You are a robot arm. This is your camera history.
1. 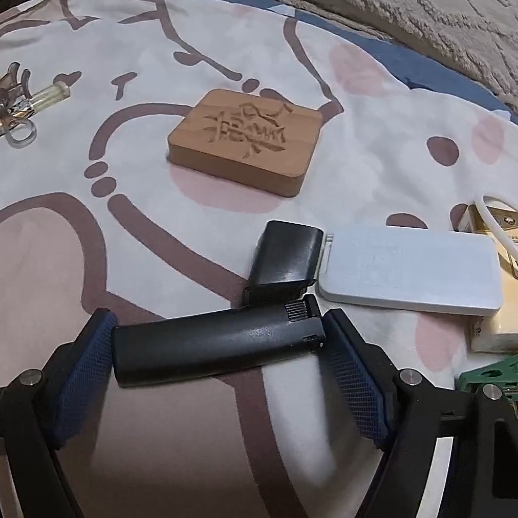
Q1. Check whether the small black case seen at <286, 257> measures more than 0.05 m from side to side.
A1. No

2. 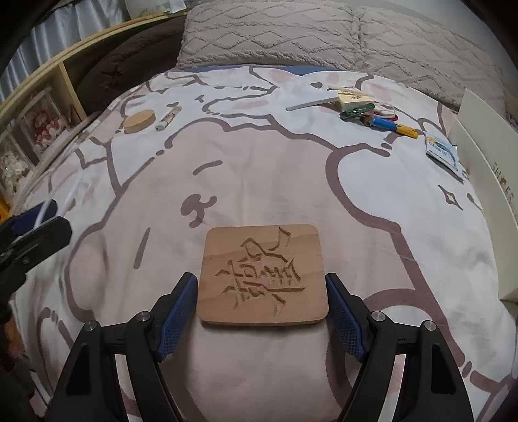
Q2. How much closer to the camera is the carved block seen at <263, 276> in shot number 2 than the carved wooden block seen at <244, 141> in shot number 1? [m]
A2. 0.06

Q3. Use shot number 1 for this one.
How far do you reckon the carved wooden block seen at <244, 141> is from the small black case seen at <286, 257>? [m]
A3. 0.08

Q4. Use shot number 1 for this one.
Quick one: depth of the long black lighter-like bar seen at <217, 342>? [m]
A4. 0.10

